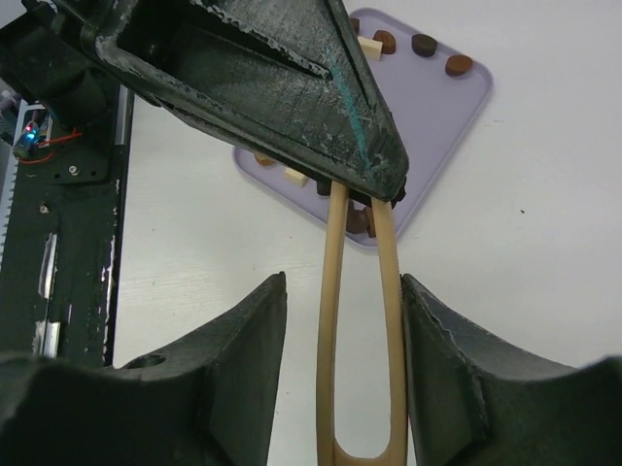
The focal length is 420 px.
I'd like the distance from the camera to the point at (289,49).
Answer: 0.111 m.
Is the point at (418,305) more in the foreground than the point at (250,190)? Yes or no?
Answer: Yes.
Does the camera see the point at (412,292) from a shorter distance than the point at (178,200)? Yes or no?
Answer: Yes.
